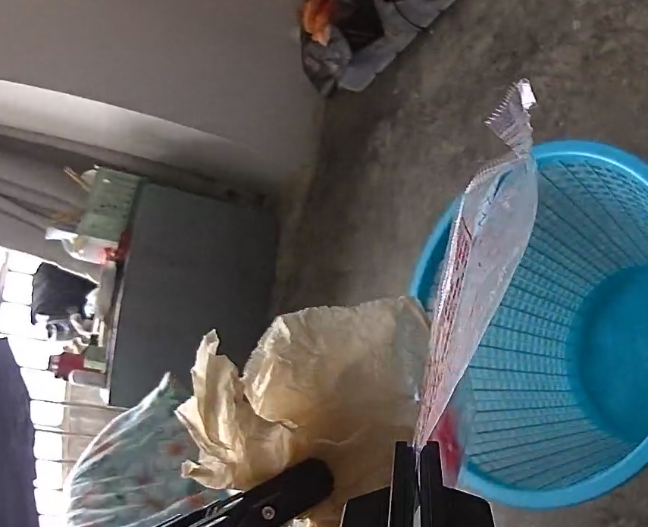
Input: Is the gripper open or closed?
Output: Closed on a clear plastic wrapper
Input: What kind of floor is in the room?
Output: The floor is bare, grey and looks like concrete.
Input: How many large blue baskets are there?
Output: There is one large blue basket.
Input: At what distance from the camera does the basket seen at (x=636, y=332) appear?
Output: 38.1 cm
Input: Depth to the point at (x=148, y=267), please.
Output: 111.5 cm
